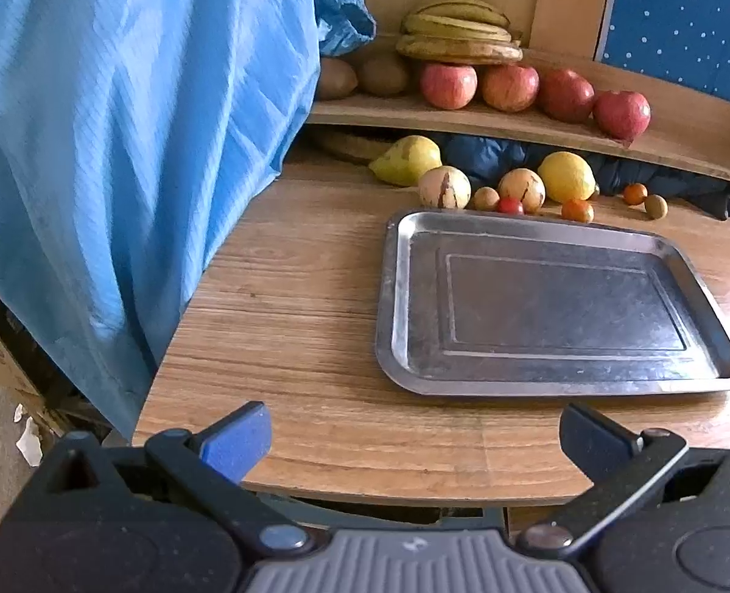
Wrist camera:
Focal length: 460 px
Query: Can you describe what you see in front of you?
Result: I see a wooden table with an empty metal tray, assorted fruit lined up behind it, a shelf holding apples and bananas, and a blue cloth hanging on the left.
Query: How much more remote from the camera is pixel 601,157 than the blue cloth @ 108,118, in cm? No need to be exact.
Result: approx. 19 centimetres
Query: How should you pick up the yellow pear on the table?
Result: Close the gripper gently around its sides and lift it slowly so it doesn't bruise.
